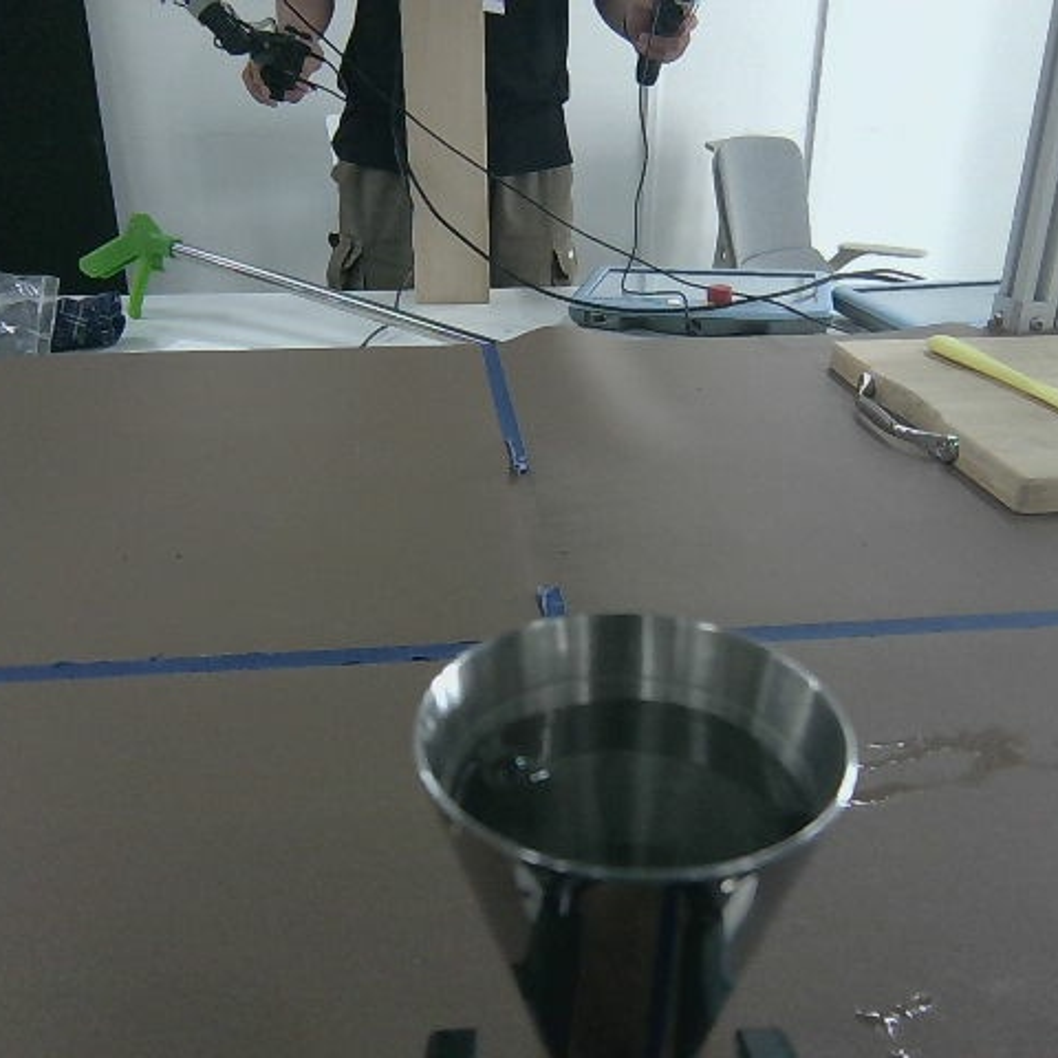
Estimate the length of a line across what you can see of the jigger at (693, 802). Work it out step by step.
Real size ≈ 5.2 cm
Endpoints: (478, 901), (851, 730)
Size in pixels = √((851 - 478)² + (901 - 730)²) = 410 px
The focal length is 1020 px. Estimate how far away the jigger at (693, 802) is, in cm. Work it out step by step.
Depth = focal length × real size / size in pixels = 1020 × 5.2 / 410 = 12.9 cm
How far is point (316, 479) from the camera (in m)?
0.489
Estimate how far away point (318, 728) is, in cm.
31.0
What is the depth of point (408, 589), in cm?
39.0
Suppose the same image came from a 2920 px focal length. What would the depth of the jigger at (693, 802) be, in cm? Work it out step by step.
Depth = focal length × real size / size in pixels = 2920 × 5.2 / 410 = 37.0 cm
